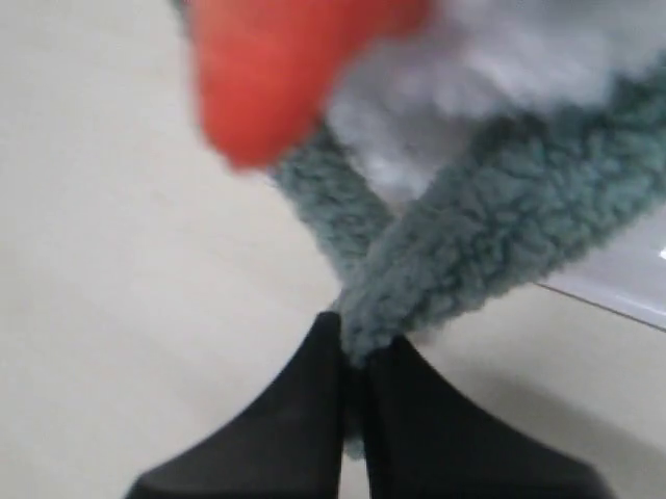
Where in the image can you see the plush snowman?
(520, 73)

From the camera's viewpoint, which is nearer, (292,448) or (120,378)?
(292,448)

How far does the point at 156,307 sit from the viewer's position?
26.0 cm

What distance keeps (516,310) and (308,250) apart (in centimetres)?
8.8

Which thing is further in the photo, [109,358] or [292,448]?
[109,358]

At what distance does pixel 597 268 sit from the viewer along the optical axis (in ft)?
0.55

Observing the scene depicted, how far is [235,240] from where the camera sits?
24.3 cm

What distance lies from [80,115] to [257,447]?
0.979ft

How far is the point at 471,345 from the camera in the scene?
0.19 m

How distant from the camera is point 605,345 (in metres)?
0.17

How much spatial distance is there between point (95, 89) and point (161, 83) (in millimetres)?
54

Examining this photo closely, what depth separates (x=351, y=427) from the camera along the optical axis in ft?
0.34

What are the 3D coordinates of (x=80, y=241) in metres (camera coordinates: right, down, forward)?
(-0.143, 0.008, 0.294)

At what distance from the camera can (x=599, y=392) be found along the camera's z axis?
0.548 feet

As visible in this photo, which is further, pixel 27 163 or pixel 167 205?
pixel 27 163

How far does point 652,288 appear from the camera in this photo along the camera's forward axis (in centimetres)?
15.9

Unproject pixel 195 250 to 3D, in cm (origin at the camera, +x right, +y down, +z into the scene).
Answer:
(-6.8, 1.1, 25.3)

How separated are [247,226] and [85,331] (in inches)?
4.62
